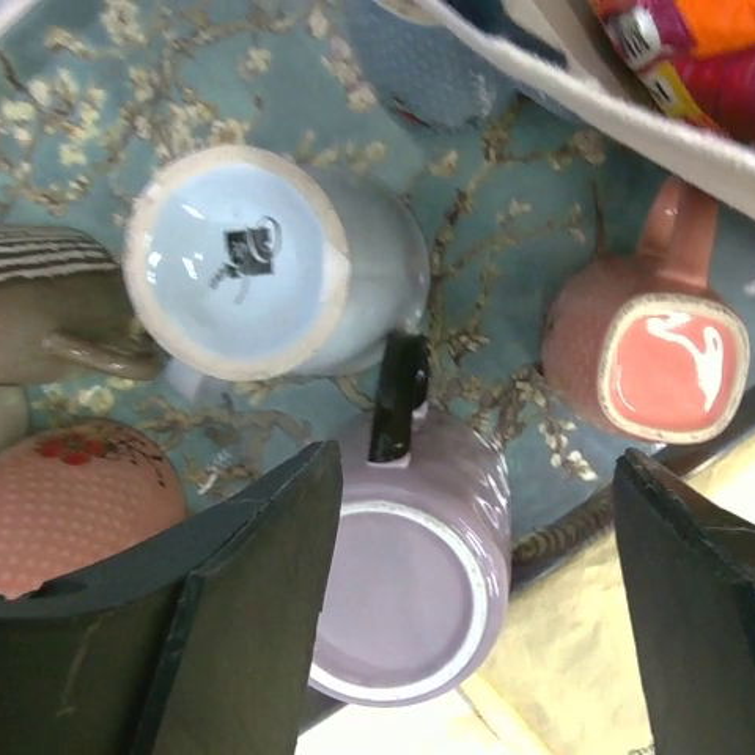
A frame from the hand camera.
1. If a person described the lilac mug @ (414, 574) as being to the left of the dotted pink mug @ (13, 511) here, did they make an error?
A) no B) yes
B
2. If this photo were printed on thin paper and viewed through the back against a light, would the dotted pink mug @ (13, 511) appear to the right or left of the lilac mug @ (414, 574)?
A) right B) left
A
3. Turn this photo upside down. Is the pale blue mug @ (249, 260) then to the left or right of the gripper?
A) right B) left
A
